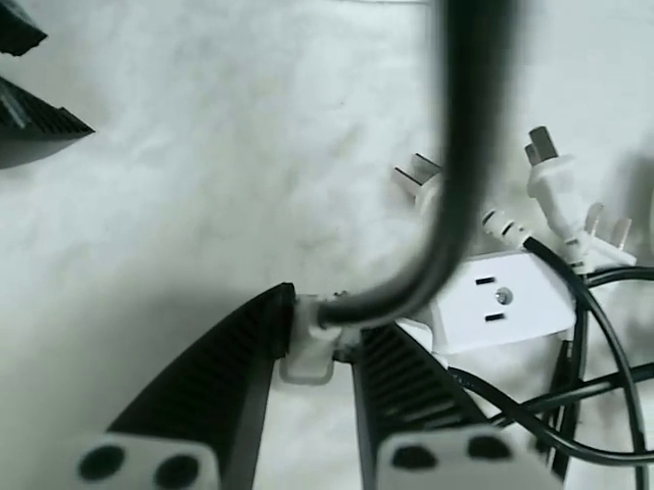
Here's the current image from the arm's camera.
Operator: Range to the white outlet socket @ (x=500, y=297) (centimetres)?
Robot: 15.2 centimetres
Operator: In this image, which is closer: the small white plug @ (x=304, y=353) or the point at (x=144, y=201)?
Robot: the small white plug @ (x=304, y=353)
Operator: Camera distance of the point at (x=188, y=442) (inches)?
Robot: 3.1 inches
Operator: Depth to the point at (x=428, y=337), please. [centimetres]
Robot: 14.5 centimetres
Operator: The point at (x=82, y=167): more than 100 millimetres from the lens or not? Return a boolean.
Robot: true
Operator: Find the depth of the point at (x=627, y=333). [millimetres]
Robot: 171 millimetres
